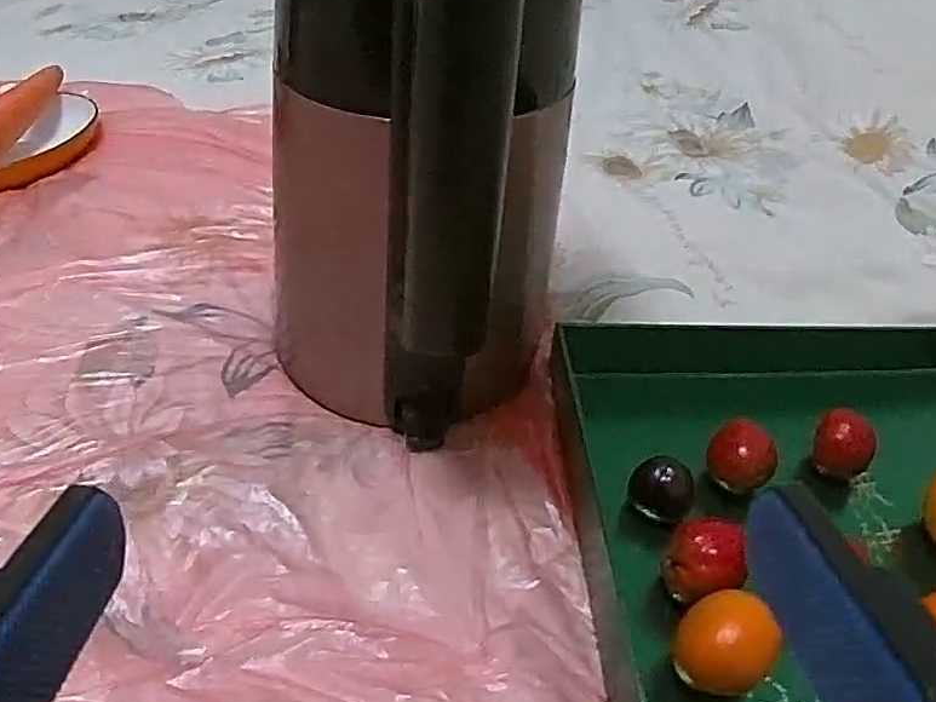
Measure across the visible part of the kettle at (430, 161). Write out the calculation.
Actual size ≈ 12.7 cm
Edges: (273, 159), (563, 164)
Apparent size = sqrt((563 - 273)^2 + (164 - 159)^2) = 290 px
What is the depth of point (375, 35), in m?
0.257
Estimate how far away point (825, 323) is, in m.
0.405
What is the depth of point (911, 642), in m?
0.063
